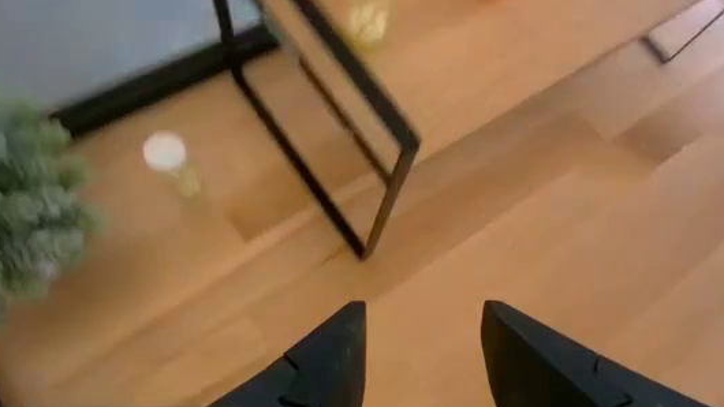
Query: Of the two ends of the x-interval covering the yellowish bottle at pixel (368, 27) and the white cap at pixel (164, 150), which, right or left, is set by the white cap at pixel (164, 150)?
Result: left
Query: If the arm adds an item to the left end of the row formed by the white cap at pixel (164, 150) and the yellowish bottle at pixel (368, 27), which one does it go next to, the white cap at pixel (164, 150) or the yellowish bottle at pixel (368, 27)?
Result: the white cap
